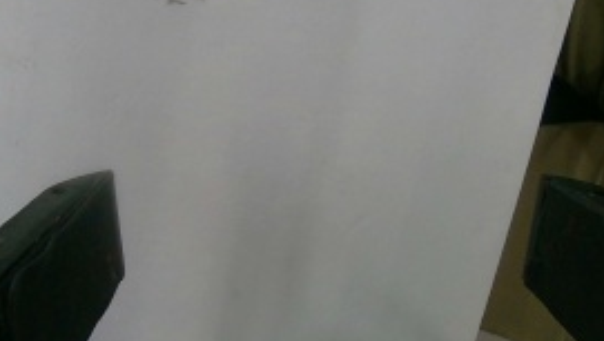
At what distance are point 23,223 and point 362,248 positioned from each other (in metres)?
0.164

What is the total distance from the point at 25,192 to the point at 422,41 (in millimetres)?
180

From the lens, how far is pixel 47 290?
0.067 m

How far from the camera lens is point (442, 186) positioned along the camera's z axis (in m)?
0.216

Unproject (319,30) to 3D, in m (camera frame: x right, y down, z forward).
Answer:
(0.007, -0.058, 0.200)

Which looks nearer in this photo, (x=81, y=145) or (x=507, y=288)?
(x=81, y=145)

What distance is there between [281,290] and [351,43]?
0.112m

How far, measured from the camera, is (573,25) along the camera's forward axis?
1.129ft

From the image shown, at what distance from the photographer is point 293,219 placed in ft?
0.700

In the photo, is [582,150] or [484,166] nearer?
[484,166]

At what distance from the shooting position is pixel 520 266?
34.8cm

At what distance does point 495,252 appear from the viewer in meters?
0.224

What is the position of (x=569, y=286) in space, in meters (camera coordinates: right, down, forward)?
(0.046, 0.020, 0.085)

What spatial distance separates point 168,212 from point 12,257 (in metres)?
0.147

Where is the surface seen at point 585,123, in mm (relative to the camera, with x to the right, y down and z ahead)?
(220, -37, 388)

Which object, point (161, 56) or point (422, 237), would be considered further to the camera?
point (422, 237)

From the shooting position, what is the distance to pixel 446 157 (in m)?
0.214

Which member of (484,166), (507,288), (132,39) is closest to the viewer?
(132,39)

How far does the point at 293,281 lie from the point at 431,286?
63 millimetres

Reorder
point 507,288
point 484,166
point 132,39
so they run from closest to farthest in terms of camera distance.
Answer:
point 132,39, point 484,166, point 507,288

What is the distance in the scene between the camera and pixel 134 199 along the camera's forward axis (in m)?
0.205

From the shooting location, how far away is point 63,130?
197 mm

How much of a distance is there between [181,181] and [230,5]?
0.250 feet
